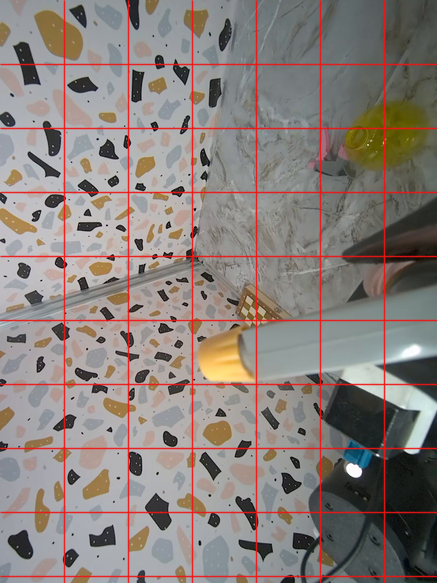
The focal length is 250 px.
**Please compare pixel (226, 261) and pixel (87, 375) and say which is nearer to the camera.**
pixel (87, 375)

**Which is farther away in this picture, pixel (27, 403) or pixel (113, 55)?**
pixel (27, 403)

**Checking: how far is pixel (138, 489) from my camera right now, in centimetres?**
49.2

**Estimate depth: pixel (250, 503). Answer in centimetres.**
50.5

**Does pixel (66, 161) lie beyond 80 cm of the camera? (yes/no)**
No.

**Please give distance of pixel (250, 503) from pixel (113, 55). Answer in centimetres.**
93.2

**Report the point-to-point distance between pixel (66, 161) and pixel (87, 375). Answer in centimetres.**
51.0

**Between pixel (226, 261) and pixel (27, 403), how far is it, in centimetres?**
62.7

